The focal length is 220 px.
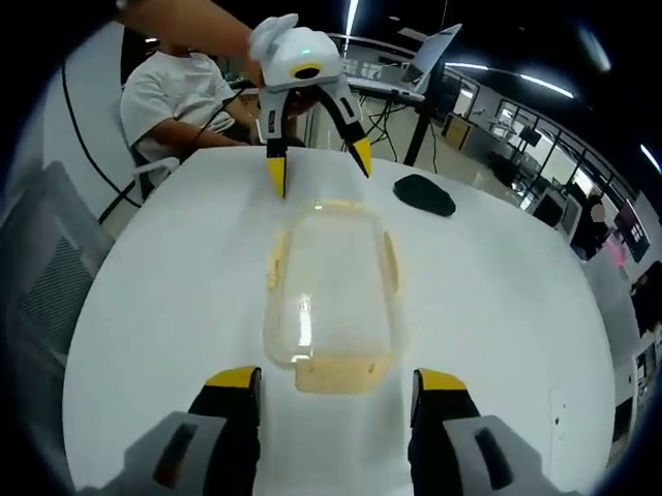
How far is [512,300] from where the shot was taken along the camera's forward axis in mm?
220

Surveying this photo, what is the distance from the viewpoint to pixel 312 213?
0.254 m

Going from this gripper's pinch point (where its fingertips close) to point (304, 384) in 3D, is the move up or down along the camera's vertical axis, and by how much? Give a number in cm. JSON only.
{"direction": "down", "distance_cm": 3.1}

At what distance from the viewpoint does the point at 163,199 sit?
0.237 meters

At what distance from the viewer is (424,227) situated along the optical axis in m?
0.274

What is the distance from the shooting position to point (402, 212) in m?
0.288

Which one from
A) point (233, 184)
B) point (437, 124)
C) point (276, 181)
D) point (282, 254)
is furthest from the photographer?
point (437, 124)

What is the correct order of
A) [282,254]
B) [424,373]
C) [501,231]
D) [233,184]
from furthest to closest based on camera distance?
[501,231] → [233,184] → [282,254] → [424,373]

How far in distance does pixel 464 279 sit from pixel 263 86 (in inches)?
12.79

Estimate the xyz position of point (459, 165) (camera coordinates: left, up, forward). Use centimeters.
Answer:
(-195.4, 149.7, 269.2)

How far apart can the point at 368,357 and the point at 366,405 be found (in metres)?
0.039

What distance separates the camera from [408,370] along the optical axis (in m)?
0.153

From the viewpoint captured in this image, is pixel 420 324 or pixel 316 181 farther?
pixel 316 181

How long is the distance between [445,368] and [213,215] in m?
0.294

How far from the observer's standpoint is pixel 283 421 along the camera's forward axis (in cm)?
11.8

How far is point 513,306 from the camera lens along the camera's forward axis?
0.698 feet

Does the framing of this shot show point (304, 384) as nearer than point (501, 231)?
Yes

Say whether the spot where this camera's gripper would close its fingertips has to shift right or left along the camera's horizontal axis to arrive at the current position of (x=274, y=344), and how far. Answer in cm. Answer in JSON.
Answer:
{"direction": "left", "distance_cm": 5.5}

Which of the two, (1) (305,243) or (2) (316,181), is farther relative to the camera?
(2) (316,181)

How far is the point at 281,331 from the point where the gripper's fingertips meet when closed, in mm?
60

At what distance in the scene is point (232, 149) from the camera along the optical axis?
1.162 feet

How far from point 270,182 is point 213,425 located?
0.972 feet

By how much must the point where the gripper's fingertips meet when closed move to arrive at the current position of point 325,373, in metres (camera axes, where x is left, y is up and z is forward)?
(0.017, -0.023, 0.013)

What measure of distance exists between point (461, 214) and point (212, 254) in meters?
0.377

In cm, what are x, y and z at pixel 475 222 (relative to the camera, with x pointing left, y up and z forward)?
(-25.1, 7.1, 31.9)

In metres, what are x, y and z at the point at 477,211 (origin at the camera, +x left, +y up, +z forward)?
(-0.284, 0.102, 0.351)

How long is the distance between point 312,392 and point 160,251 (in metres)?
0.209
